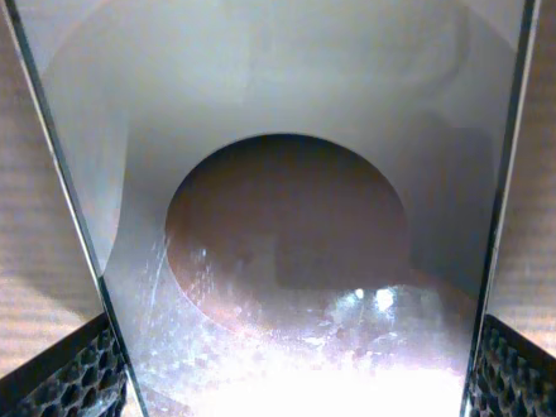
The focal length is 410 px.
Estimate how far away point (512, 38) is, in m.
0.069
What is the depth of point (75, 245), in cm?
8.6
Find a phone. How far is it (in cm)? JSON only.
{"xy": [278, 102], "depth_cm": 7.2}
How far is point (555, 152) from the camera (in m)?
0.078
